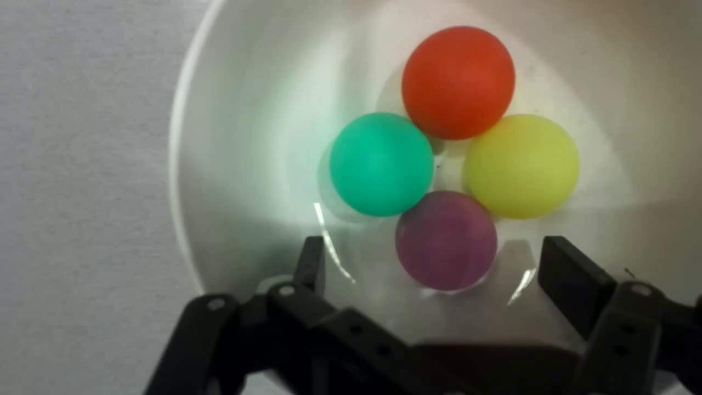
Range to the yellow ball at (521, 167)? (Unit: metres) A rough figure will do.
0.14 metres
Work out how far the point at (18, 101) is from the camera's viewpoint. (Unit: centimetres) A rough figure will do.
18 centimetres
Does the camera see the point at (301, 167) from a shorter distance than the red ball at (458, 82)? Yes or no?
no
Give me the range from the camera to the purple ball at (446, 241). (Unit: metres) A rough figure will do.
0.15 metres
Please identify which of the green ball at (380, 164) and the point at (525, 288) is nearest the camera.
the green ball at (380, 164)
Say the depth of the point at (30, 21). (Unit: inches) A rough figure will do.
7 inches
